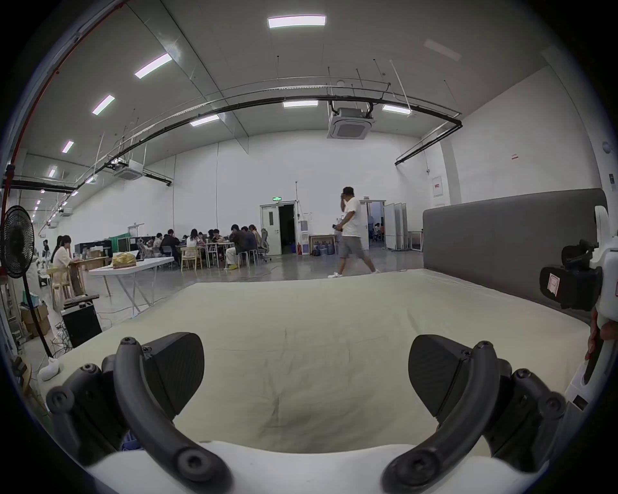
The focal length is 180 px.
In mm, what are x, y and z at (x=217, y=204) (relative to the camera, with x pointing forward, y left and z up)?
(7052, 3935, 1884)

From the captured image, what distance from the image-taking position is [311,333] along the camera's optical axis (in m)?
0.605

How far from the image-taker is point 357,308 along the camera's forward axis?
78.3 cm

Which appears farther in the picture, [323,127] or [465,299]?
[323,127]

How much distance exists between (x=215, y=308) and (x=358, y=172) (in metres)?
7.796

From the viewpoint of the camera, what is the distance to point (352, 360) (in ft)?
1.419

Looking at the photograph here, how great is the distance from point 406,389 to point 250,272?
432.4cm

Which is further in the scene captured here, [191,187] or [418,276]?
[191,187]

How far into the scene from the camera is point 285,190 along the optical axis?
7212 mm

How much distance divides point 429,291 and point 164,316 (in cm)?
139.5

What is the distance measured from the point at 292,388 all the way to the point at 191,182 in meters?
9.028

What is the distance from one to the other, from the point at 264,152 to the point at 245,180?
1.473m

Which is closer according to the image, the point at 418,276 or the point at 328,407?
the point at 328,407

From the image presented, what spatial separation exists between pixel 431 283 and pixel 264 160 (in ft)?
25.264

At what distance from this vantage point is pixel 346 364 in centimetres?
42.1

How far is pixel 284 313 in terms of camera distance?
0.785 meters

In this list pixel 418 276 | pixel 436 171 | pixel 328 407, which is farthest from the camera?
pixel 436 171

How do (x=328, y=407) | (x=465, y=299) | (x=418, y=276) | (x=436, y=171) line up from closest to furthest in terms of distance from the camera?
1. (x=328, y=407)
2. (x=465, y=299)
3. (x=418, y=276)
4. (x=436, y=171)

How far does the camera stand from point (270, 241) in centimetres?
739.8

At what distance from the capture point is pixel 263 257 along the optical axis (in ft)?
19.895

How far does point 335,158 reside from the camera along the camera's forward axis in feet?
23.554

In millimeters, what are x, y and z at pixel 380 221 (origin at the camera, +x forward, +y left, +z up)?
(8158, -3381, 1260)

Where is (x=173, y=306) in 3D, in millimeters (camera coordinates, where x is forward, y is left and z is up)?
(831, 785, -334)
